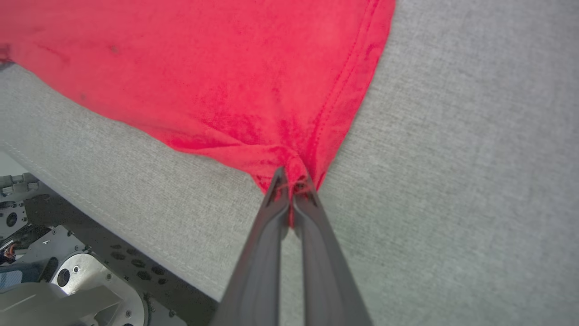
Which is closer to where the photo was taken from, the spot at <278, 216> or the spot at <258, 107>? -> spot at <278, 216>
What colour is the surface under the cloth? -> Grey
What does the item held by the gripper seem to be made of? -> It seems to be made of soft fabric.
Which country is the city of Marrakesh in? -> Marrakesh is in Morocco.
What depth would a depth sensor at the camera report for the garment at <217, 81>? I need it in mm. No need to be exact. Leave out the unit. -> 136
Seen from the camera, which is farther off, the spot at <273, 220> or the spot at <420, 143>? -> spot at <420, 143>
the depth at the spot at <213, 86>? I need it in mm. No need to be exact. Leave out the unit. -> 136
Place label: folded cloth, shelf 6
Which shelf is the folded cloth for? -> Shelf 6
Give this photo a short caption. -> Gripper pinching the corner of a cloth
